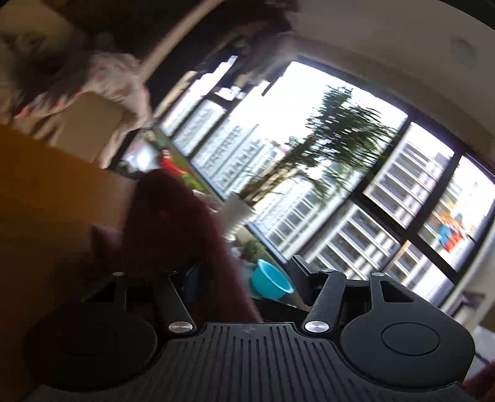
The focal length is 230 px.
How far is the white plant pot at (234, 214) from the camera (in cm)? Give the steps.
True size ≈ 25.9 cm
Edges: (221, 206), (242, 226)
Size in pixels = √((242 - 221)² + (226 - 206)²) = 29 px
Depth = focal length × true size / size in pixels = 230 × 25.9 / 29 = 205.4 cm
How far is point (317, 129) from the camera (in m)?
2.026
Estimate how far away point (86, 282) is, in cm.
17.8
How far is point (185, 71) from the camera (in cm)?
120.7
